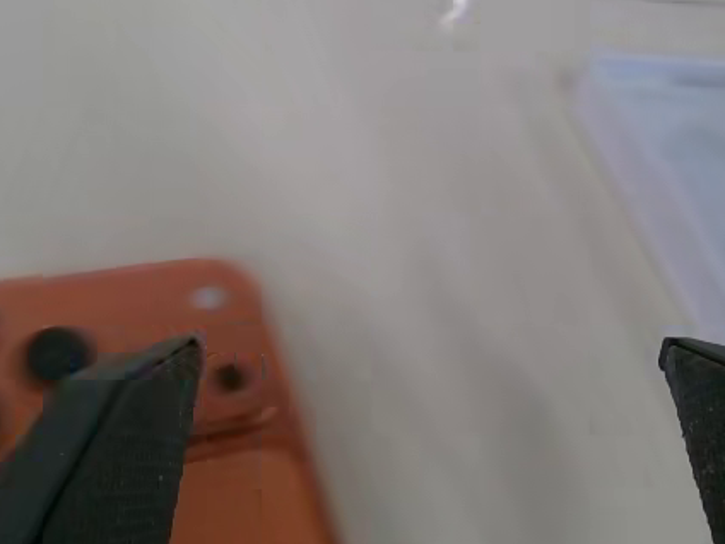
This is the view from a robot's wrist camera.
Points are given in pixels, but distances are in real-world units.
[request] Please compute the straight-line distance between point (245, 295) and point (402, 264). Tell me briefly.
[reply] ~58 millimetres
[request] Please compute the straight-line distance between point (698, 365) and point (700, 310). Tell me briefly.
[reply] ~144 millimetres
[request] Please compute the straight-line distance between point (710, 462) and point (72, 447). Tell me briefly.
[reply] ~78 millimetres
